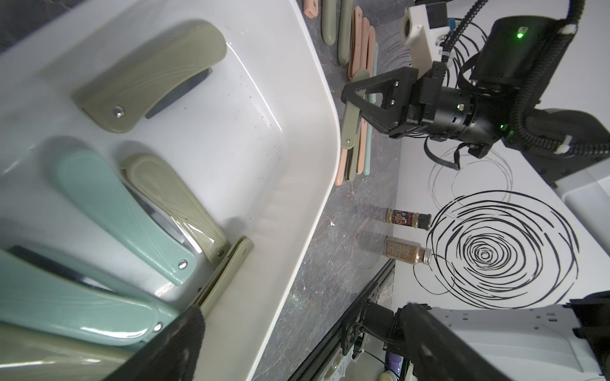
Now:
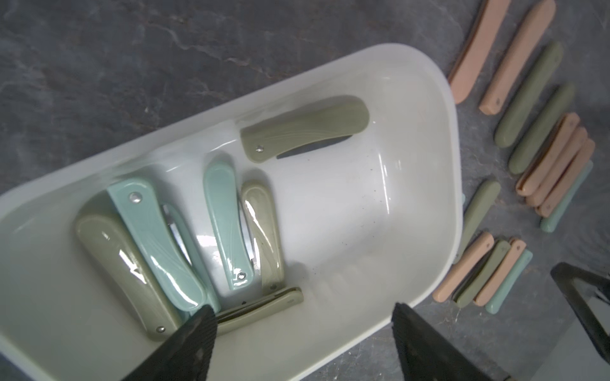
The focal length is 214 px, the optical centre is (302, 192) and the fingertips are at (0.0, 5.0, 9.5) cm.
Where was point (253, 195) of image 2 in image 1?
[145, 171]
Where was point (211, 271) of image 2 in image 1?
[142, 286]
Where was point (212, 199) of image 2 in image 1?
[91, 203]
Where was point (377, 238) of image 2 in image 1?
[283, 159]
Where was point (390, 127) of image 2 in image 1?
[248, 45]
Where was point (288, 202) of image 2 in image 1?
[186, 164]
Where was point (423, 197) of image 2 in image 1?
[303, 101]
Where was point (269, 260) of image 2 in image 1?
[203, 230]
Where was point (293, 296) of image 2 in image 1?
[244, 245]
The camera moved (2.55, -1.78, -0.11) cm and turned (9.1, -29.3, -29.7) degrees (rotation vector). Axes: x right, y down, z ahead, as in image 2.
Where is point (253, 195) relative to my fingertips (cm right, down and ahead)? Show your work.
Same point in image 1: (145, 171)
Lens distortion: small
With the camera's turn undone = (145, 171) rotated by (-9.1, 29.3, 29.7) degrees = (290, 169)
Disparity in x = 290 − 253 = 37 px
Pixels from centre = 290 − 302 = -12 px
Depth = (focal length × move right − pixels from centre × move ahead) ÷ disparity = (214 × 2.55 − (-12) × (-0.11)) ÷ 37 = (545.7 − 1.32) ÷ 37 = 544.38 ÷ 37 = 14.7 cm
Right of the camera = (x − centre x) × depth ÷ focal length = (253 − 302) × 14.7 ÷ 214 = -3.4 cm
Down from the camera = (y − centre y) × depth ÷ focal length = (195 − 192) × 14.7 ÷ 214 = 0.2 cm
From the fingertips = (right, down, depth) − fingertips = (-3.4, 0.2, 14.7) − (0.0, 5.0, 9.5) = (-3.4, -4.8, 5.2) cm
Would the fingertips close on that exact spot? no
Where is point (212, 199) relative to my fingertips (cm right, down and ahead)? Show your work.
Same point in image 1: (91, 203)
Lens distortion: small
With the camera's turn undone = (91, 203) rotated by (-9.1, 29.3, 29.7) degrees = (249, 174)
Disparity in x = 249 − 212 = 37 px
Pixels from centre = 249 − 302 = -53 px
Depth = (focal length × move right − pixels from centre × move ahead) ÷ disparity = (214 × 2.55 − (-53) × (-0.11)) ÷ 37 = (545.7 − 5.83) ÷ 37 = 539.87 ÷ 37 = 14.6 cm
Right of the camera = (x − centre x) × depth ÷ focal length = (212 − 302) × 14.6 ÷ 214 = -6.1 cm
Down from the camera = (y − centre y) × depth ÷ focal length = (199 − 192) × 14.6 ÷ 214 = 0.5 cm
From the fingertips = (right, down, depth) − fingertips = (-6.1, 0.5, 14.6) − (0.0, 5.0, 9.5) = (-6.1, -4.5, 5.1) cm
Would the fingertips close on that exact spot? no
